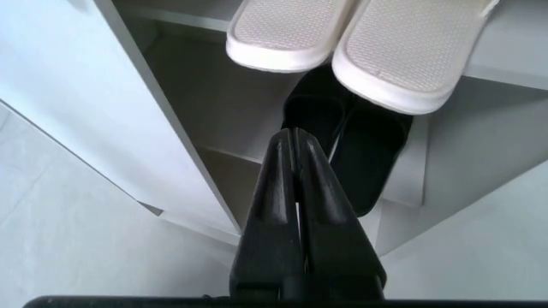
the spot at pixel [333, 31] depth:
207 mm
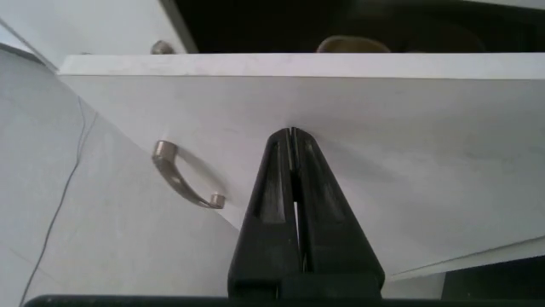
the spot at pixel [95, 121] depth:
1227 mm
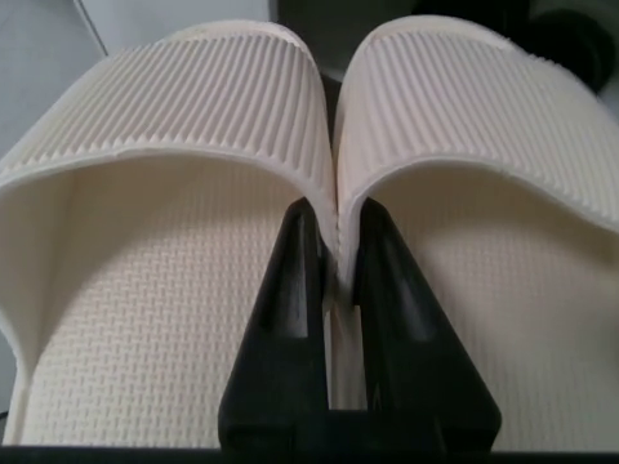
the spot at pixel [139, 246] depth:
203 mm
